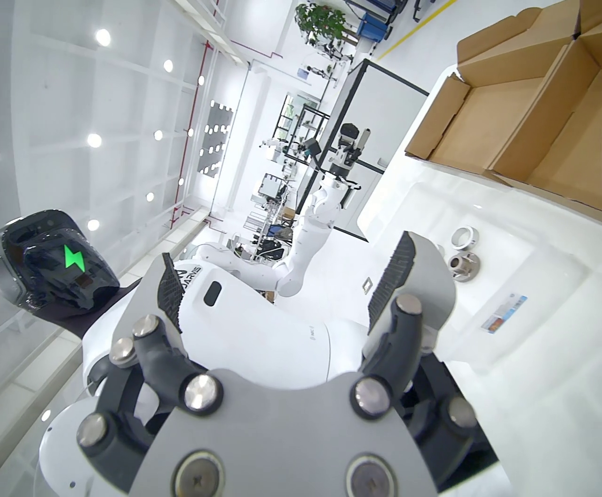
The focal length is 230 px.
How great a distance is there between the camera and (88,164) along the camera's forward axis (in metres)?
3.605

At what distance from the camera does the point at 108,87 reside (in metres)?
3.404

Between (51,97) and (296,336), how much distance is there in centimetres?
430.5

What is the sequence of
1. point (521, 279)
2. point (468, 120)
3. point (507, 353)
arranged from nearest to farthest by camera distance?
point (521, 279) < point (507, 353) < point (468, 120)

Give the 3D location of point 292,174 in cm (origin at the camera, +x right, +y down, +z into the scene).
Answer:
(8.4, -173.6, 588.0)

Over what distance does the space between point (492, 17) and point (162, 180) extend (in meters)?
6.224

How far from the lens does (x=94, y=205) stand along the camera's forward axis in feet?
13.179

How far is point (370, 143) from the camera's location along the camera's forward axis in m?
1.008

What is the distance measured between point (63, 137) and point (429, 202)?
454.9 centimetres

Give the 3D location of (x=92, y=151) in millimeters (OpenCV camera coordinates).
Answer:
(-3184, -1486, 3599)

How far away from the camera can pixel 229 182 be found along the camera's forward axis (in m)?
6.478

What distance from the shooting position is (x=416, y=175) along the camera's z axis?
63.6 cm

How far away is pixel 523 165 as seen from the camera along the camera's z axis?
12.56 inches

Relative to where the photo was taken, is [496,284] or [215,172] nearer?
[496,284]

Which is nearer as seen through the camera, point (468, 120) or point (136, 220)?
point (468, 120)

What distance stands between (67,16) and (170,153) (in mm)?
3124

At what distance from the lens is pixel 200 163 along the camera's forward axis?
20.878 ft

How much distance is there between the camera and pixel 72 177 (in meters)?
3.428

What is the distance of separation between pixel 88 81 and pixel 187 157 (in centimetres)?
313.3

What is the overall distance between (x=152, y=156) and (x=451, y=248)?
5.931m

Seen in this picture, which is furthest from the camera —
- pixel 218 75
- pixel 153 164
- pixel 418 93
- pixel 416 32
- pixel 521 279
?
pixel 218 75

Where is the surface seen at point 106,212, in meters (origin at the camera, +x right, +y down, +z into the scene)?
(-3.535, -0.575, 4.364)

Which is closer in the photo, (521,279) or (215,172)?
(521,279)
